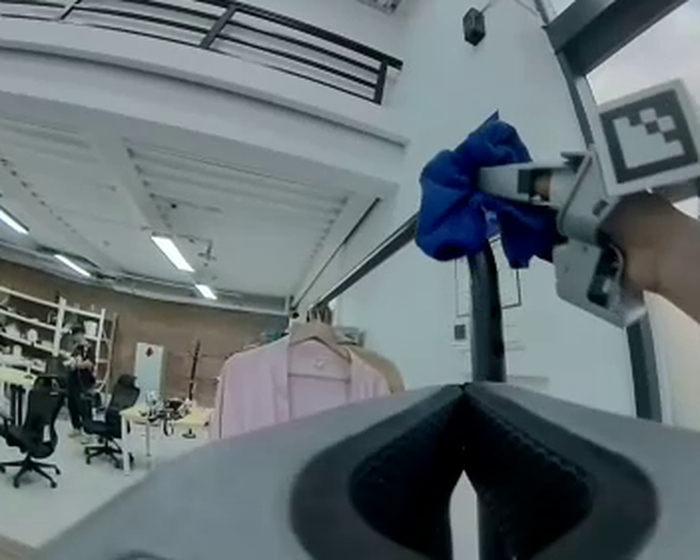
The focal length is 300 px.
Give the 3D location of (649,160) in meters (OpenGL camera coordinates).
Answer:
(0.157, 0.064, -0.100)

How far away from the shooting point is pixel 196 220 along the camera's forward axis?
3204mm

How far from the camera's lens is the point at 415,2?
89.27 inches

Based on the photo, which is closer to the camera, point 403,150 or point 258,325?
point 403,150

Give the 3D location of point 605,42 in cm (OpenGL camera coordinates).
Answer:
(93.4, 96.6, -67.5)

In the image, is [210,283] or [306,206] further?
[210,283]

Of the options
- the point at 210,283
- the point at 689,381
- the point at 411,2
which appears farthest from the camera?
the point at 210,283

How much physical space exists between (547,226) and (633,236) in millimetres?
76

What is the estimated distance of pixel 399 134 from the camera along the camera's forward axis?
1.710m

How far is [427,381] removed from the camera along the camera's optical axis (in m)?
1.115

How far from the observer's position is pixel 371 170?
67.55 inches

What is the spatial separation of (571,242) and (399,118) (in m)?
1.856

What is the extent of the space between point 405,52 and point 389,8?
100.3cm

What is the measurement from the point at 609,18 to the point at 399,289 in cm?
154.9

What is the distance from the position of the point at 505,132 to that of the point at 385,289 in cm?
151.0

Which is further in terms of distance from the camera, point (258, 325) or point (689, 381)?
point (258, 325)

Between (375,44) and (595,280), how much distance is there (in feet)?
9.948

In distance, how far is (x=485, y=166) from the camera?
0.228 metres

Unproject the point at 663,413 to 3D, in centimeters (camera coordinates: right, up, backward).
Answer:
(76.4, -39.9, -47.9)

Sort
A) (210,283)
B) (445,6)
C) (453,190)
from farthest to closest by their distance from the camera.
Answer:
1. (210,283)
2. (445,6)
3. (453,190)

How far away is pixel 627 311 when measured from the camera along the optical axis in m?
0.158

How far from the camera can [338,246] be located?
3.065 m

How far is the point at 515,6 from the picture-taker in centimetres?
85.7
